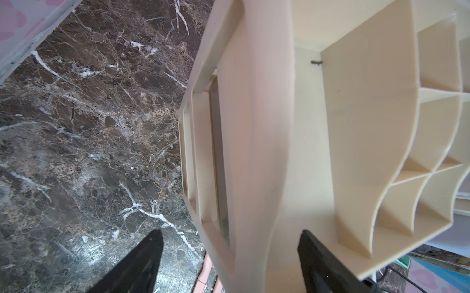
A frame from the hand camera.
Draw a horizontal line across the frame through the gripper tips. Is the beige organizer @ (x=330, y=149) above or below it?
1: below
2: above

2

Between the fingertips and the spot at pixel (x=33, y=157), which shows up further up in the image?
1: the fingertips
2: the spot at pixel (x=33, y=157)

2

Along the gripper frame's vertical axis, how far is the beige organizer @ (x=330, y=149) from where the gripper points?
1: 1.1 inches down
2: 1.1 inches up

2

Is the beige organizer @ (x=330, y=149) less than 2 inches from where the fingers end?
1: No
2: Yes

1

